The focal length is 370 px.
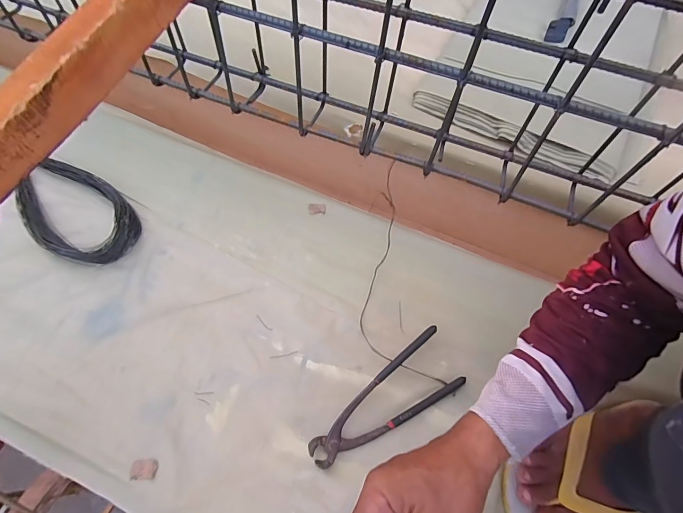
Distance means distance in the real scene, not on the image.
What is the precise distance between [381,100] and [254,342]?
0.433 metres

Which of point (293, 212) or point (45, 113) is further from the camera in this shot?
point (293, 212)

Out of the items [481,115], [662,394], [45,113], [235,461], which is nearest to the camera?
[45,113]

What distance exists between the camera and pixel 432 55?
0.747m

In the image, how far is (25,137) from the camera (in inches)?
13.98

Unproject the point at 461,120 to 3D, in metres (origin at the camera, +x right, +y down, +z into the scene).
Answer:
(0.218, -0.247, 0.664)

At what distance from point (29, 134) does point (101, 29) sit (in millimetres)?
130

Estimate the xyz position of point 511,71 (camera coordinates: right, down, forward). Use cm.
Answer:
(32.7, -35.5, 70.4)

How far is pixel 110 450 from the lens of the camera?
43.9cm

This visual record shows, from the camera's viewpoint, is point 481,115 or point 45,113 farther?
point 481,115

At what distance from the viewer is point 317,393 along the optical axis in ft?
1.570

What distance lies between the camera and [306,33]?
46.0cm

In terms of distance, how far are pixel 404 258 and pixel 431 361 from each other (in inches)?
6.33

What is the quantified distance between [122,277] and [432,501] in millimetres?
503

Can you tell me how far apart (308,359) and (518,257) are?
1.751 ft

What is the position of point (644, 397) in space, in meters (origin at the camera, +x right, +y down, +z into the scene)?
(0.405, 0.188, 0.490)

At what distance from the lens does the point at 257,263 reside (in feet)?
1.835

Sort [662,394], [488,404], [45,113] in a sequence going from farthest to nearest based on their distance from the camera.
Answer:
[662,394], [45,113], [488,404]

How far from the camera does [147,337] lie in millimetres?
498

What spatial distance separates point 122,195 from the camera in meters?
0.607

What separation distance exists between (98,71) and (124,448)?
17.01 inches

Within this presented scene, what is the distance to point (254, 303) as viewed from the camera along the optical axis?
534 mm

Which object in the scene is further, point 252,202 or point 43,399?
point 252,202
